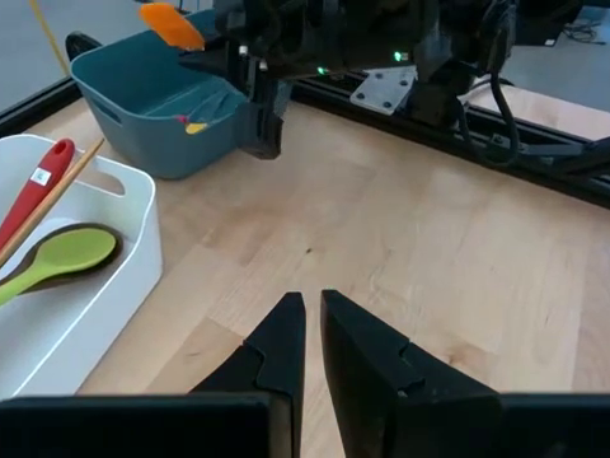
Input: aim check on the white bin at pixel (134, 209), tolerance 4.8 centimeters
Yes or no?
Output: no
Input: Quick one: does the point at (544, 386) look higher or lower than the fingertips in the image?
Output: lower
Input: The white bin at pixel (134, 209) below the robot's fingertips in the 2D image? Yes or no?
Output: no
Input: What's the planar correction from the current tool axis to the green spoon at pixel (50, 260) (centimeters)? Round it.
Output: 16 centimeters left / 6 centimeters down
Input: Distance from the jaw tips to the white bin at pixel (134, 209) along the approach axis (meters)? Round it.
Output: around 0.19 meters
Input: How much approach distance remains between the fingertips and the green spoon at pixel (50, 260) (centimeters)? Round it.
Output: around 16 centimeters
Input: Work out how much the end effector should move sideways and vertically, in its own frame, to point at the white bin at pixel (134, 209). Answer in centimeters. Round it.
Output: 11 centimeters left / 3 centimeters down
